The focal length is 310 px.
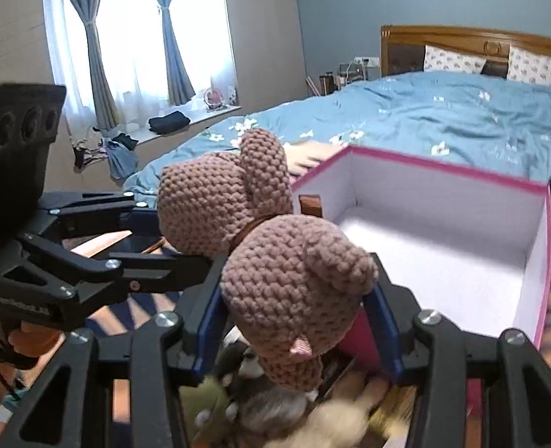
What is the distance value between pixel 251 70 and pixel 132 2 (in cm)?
122.1

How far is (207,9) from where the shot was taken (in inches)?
82.40

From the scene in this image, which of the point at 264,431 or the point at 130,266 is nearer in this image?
the point at 130,266

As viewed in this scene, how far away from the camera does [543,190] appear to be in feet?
0.813

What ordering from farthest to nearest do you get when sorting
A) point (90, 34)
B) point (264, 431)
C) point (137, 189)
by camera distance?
1. point (90, 34)
2. point (137, 189)
3. point (264, 431)

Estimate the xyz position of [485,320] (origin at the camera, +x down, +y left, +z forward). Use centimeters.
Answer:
(11.1, -21.8, 25.7)

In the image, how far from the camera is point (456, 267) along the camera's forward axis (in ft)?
1.070

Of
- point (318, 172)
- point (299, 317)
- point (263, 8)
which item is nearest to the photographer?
point (299, 317)

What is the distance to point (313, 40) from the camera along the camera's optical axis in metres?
2.460

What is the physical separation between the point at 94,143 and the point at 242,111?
1.262m

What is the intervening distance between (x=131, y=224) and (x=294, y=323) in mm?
143

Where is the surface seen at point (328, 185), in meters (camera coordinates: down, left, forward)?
(-0.053, -0.073, 0.414)

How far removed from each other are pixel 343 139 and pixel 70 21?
2270 millimetres

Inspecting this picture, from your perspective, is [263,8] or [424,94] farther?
[263,8]

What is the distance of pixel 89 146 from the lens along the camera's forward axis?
1.829m

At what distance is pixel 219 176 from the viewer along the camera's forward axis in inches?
5.91

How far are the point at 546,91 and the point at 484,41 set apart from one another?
0.606 metres

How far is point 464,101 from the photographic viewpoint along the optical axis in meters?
1.173

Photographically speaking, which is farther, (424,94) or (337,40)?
(337,40)

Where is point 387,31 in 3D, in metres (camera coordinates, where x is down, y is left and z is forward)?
(-1.438, -0.842, 1.859)

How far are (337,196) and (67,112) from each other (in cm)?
232.4

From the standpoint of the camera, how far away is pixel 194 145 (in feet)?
3.849

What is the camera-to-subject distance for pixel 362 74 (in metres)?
2.200
